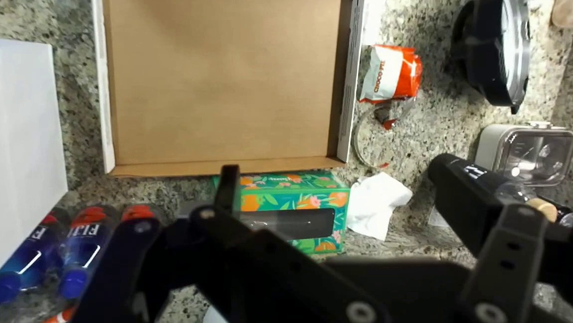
<question>check: width of the red-and-white snack packet < 20 centimeters?</question>
<answer>yes</answer>
<question>From the camera, how far is the green tissue box? (Unit: cm)</question>
<answer>58.6 centimeters</answer>
<question>So how far is the white paper bag at x=7, y=129 from the green tissue box at x=296, y=193? (Unit: cm)</question>
<answer>38.9 centimeters</answer>
<question>Which one's nearer, the white paper bag or the red-and-white snack packet?</question>
<answer>the white paper bag</answer>
